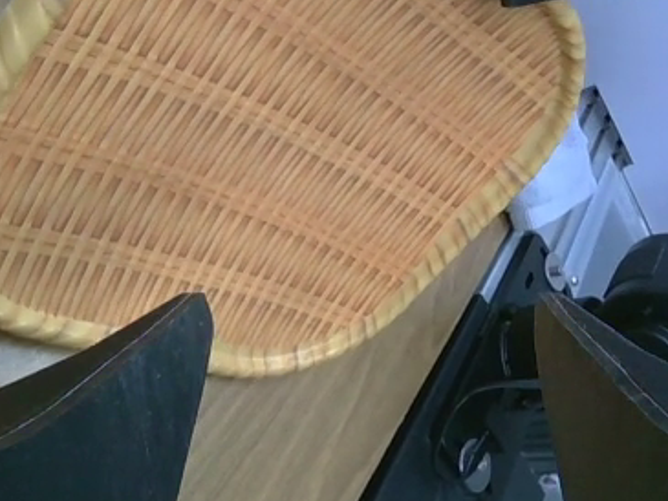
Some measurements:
camera range to the point at (70, 384): 101 mm
the point at (432, 377) depth from viewpoint: 413 mm
line length the point at (258, 229) to the point at (511, 490): 264 mm
the point at (258, 229) depth (from camera): 279 mm
the point at (315, 68) depth from viewpoint: 245 mm
measured depth of the point at (511, 490): 440 mm
spatial distance the point at (315, 68) to the point at (421, 92): 43 mm
the point at (421, 92) depth estimate: 262 mm
